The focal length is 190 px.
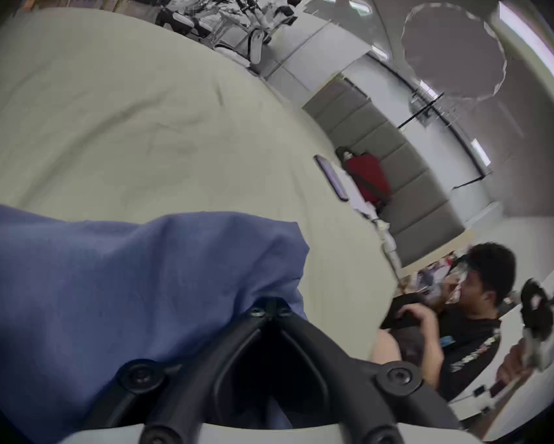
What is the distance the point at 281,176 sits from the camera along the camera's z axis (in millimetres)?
299

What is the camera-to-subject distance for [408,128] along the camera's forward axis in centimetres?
515.3

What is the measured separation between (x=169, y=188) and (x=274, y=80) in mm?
3378

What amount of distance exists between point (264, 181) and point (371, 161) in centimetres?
68.0

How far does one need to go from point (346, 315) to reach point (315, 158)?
0.44 metres

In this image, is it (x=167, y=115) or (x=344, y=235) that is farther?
(x=344, y=235)

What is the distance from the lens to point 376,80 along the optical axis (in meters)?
5.07

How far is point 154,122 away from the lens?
6.03 inches

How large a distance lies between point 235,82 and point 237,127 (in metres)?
0.30

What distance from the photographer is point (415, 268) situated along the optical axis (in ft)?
2.21

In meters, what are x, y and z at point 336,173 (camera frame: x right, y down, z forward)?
(0.211, -0.170, 0.621)

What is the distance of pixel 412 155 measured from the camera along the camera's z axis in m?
0.67

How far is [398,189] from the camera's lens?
0.72 m

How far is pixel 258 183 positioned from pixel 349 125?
2.923 feet

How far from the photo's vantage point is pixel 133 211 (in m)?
0.10

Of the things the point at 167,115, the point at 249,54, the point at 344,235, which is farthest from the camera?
the point at 249,54

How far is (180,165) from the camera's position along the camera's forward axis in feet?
0.51

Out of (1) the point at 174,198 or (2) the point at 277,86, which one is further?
(2) the point at 277,86

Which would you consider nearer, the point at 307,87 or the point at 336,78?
the point at 336,78

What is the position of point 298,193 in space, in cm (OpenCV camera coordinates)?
(3.6, -4.7, 31.0)

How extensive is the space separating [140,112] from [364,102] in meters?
1.06

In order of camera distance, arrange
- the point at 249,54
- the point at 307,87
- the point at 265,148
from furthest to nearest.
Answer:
1. the point at 307,87
2. the point at 249,54
3. the point at 265,148

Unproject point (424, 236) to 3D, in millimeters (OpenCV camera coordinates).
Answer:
(641, 67, 645)
